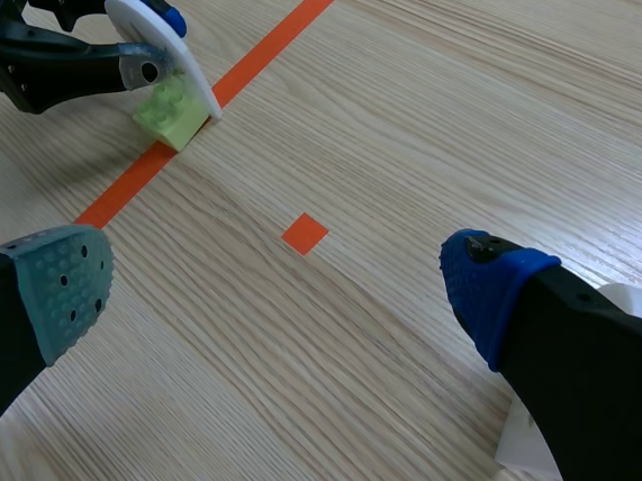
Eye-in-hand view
Q: Let me know the depth of the disc located at (x=161, y=35).
A) 23 centimetres
B) 40 centimetres
A: A) 23 centimetres
Q: Quick check: how far is the surface at (x=421, y=395) from the disc located at (x=161, y=35)?
A) 22 centimetres
B) 36 centimetres
A: A) 22 centimetres
Q: How far away from the viewer does the surface at (x=377, y=244) sit?
A) 11 centimetres
B) 24 centimetres
C) 5 centimetres
A: B) 24 centimetres
Q: The surface at (x=270, y=51) and the brick located at (x=171, y=110): which one is nearer to the camera?
A) the brick located at (x=171, y=110)
B) the surface at (x=270, y=51)
A: A) the brick located at (x=171, y=110)
Q: Which one is more distant from the lens: the surface at (x=421, y=395) or the surface at (x=169, y=128)?
A) the surface at (x=421, y=395)
B) the surface at (x=169, y=128)
A: B) the surface at (x=169, y=128)
Q: How far into the scene is the surface at (x=165, y=316), counting from the camera?
A) 42 centimetres
B) 24 centimetres
A: B) 24 centimetres
Q: What's the distance to the surface at (x=205, y=425) from the camera position?
A) 22 centimetres
B) 35 centimetres
A: A) 22 centimetres
